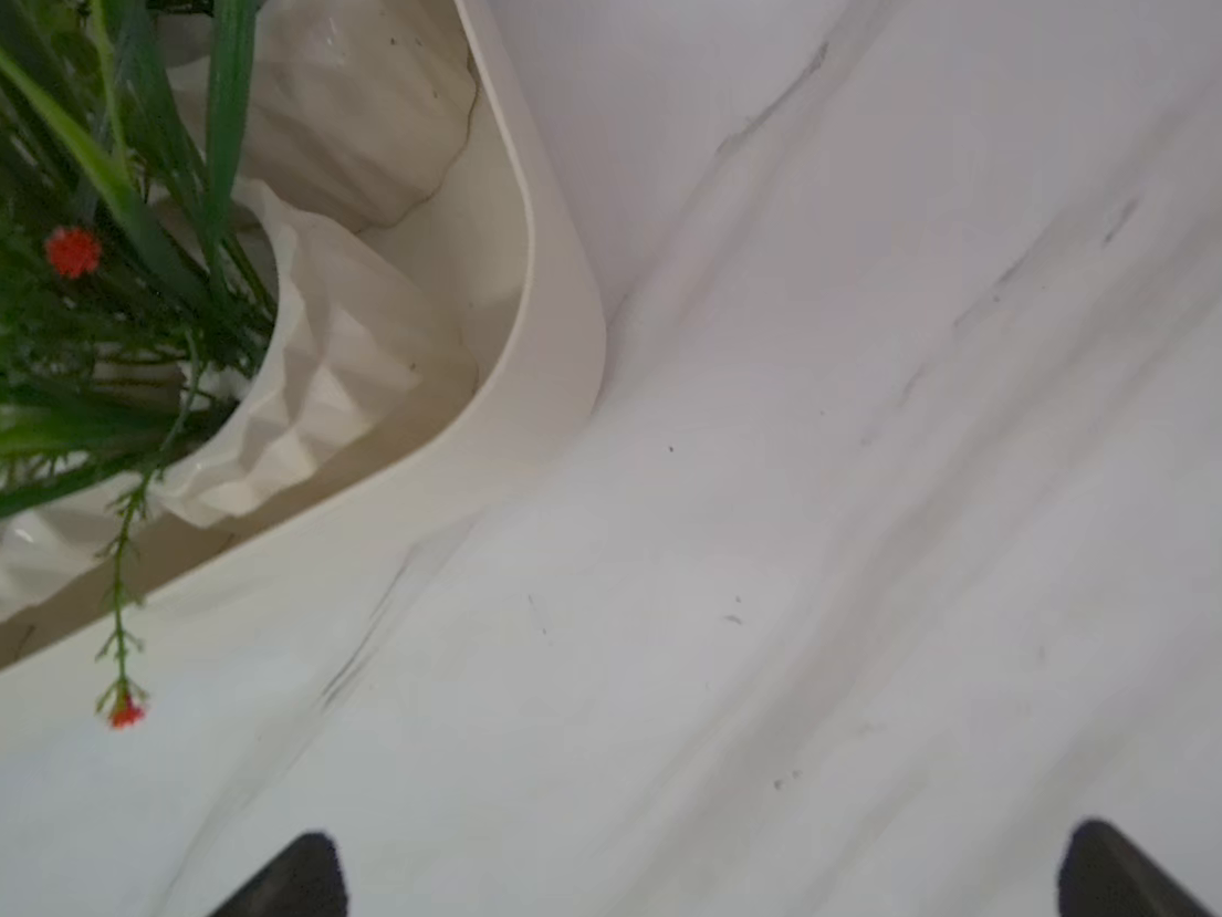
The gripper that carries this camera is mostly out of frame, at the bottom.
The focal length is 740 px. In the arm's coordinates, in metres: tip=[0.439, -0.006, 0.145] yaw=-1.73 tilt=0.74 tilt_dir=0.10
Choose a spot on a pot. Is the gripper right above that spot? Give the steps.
Pot: pixel (331, 372)
Going straight down, the gripper lands at: (796, 770)
Gap right in the picture: about -0.114 m
Gap up in the picture: about 0.098 m
Picture right, in the arm's axes = (cos(yaw), sin(yaw)) = (cos(-1.73), sin(-1.73)) = (-0.159, -0.987)
Picture up, in the arm's axes = (-sin(yaw), cos(yaw)) = (0.987, -0.159)
Move = gap right * picture right + gap up * picture up = -0.114 * (-0.159, -0.987) + 0.098 * (0.987, -0.159) = (0.115, 0.097) m
Target = tip + move = (0.439, -0.006) + (0.115, 0.097) = (0.554, 0.091) m
Distance to move = sqrt(0.115^2 + 0.097^2) = 0.150 m
Lined up (within 0.02 m)? 0.150 >= 0.02, so no
